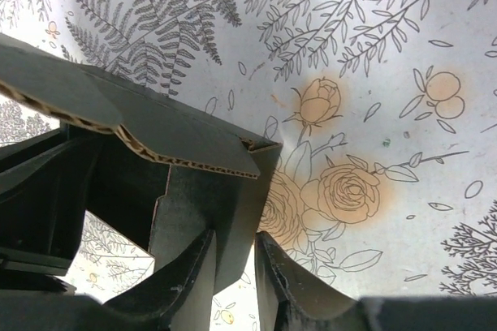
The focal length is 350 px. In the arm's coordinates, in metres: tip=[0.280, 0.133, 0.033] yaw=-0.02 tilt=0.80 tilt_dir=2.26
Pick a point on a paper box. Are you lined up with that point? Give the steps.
Paper box: at (181, 178)
Going straight down, the gripper lands at: (267, 217)
Offset right in the picture ≈ -0.018 m
Offset up in the picture ≈ 0.026 m
Picture right, in the arm's axes = (cos(yaw), sin(yaw)) = (cos(-0.02), sin(-0.02)) = (1.000, -0.020)
Picture up, in the arm's axes = (-sin(yaw), cos(yaw)) = (0.020, 1.000)
Move = offset right × picture right + offset up × picture up = -0.018 × (1.000, -0.020) + 0.026 × (0.020, 1.000) = (-0.017, 0.026) m
Goal = tip + move = (0.280, 0.133) + (-0.017, 0.026) = (0.263, 0.159) m
Distance to move = √((-0.017)² + 0.026²) = 0.031 m
Lined up (within 0.02 m)? 0.031 ≥ 0.02, so no
